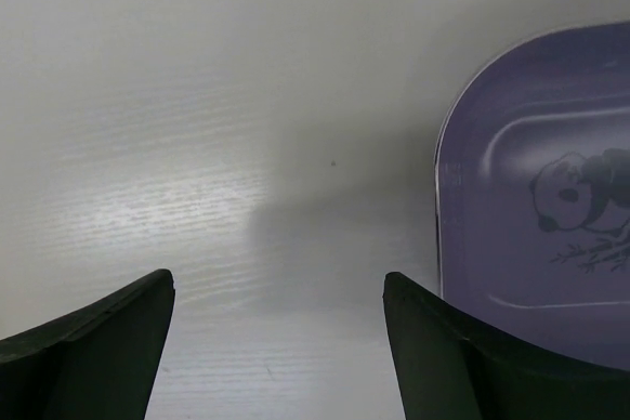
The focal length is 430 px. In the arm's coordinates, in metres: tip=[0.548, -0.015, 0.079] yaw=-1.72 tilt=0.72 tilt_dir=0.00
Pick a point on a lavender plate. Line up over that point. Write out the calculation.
Lavender plate: at (533, 160)
Spot straight below the gripper: (297, 246)
Error right in the picture ~ 0.103 m
Error up in the picture ~ 0.042 m
Picture right, in the arm's axes = (cos(yaw), sin(yaw)) = (cos(-1.72), sin(-1.72)) = (-0.149, -0.989)
Picture up, in the arm's axes = (-sin(yaw), cos(yaw)) = (0.989, -0.149)
Move = error right * picture right + error up * picture up = 0.103 * (-0.149, -0.989) + 0.042 * (0.989, -0.149) = (0.026, -0.108) m
Target = tip + move = (0.548, -0.015) + (0.026, -0.108) = (0.574, -0.123) m
Distance to move = sqrt(0.026**2 + (-0.108)**2) = 0.111 m
Lined up before the move (within 0.02 m)? 0.111 >= 0.02, so no
